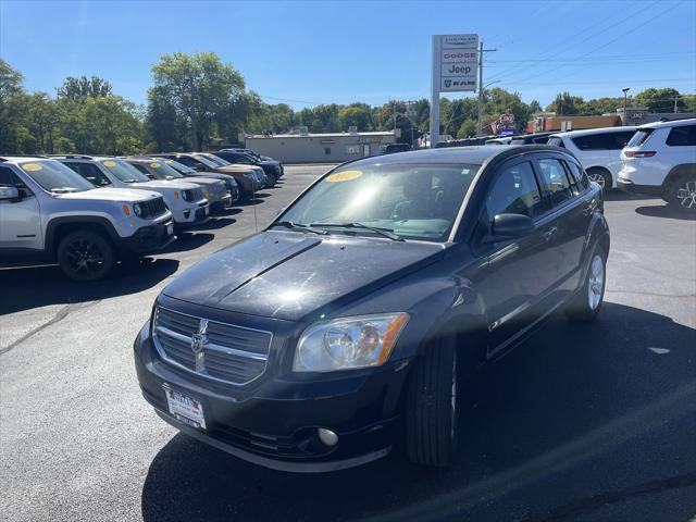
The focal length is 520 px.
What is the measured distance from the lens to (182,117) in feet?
213

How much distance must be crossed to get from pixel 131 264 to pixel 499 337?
23.5 ft

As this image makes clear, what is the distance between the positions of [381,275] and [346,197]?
1.43 metres

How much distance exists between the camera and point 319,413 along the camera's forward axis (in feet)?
7.68

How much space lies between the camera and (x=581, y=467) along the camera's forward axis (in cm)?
288

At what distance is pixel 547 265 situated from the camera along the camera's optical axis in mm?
4000

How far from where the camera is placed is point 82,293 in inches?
281

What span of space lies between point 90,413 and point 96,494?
1024mm

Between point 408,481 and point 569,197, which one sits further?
point 569,197

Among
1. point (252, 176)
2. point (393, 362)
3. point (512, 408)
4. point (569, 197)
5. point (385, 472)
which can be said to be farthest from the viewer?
point (252, 176)

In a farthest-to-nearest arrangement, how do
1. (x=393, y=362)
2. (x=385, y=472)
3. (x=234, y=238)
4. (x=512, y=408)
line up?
(x=234, y=238) > (x=512, y=408) > (x=385, y=472) > (x=393, y=362)

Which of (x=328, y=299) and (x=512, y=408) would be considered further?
(x=512, y=408)

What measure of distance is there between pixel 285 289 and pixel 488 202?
1.56 meters

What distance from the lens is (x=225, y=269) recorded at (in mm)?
3150

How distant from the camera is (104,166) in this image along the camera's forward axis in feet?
35.6

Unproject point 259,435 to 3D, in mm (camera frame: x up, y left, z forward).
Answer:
(-815, 414, 2441)

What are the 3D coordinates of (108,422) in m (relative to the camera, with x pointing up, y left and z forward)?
(-1.11, 1.65, 3.61)

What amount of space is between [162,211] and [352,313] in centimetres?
710

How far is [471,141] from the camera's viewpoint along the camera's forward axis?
86.9ft

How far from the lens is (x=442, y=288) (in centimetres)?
276

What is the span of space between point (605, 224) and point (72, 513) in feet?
17.1

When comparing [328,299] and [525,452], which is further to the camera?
[525,452]

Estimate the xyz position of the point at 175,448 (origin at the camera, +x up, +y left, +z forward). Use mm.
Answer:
(-1169, 1074, 3258)
